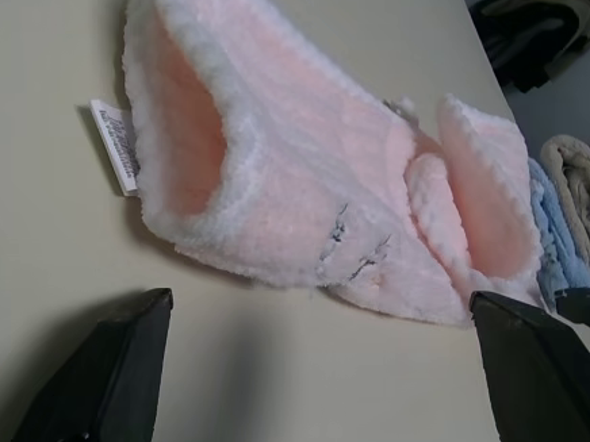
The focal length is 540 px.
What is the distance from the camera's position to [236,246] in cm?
13.4

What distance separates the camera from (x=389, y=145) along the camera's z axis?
264 millimetres

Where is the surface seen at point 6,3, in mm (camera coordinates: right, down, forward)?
(-69, -52, 126)

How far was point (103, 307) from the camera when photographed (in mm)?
118

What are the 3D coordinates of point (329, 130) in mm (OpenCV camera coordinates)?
(14, -36, 219)

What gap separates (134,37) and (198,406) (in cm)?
10.1

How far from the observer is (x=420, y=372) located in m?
0.229

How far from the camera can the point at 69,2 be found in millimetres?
143

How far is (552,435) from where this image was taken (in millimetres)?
86

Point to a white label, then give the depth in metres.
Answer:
[115, 145], 0.130 metres

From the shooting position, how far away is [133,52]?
148mm

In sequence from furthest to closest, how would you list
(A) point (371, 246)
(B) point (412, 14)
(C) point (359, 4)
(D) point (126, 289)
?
(B) point (412, 14)
(C) point (359, 4)
(A) point (371, 246)
(D) point (126, 289)

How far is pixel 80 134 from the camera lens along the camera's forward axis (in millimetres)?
131

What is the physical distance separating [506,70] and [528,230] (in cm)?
189.4

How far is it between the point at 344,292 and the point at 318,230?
48mm

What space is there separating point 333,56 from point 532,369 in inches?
9.15

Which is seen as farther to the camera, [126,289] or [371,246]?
[371,246]

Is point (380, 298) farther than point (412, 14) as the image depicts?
No
